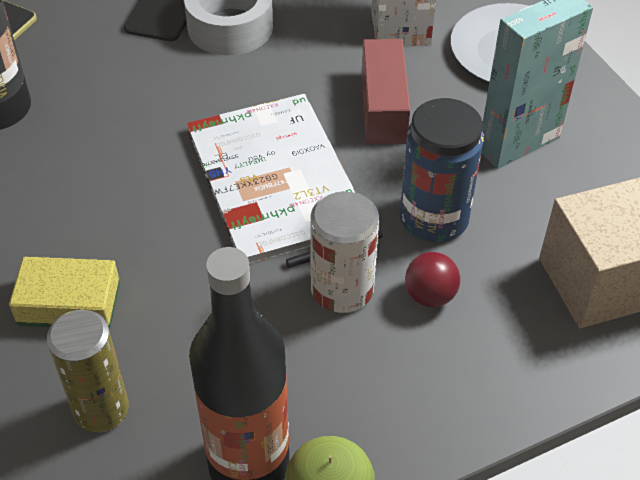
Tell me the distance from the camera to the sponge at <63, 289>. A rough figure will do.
1.05 meters

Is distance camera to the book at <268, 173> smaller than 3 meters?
yes

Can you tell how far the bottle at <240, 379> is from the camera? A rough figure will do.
0.80 meters

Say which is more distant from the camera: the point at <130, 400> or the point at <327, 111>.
the point at <327, 111>

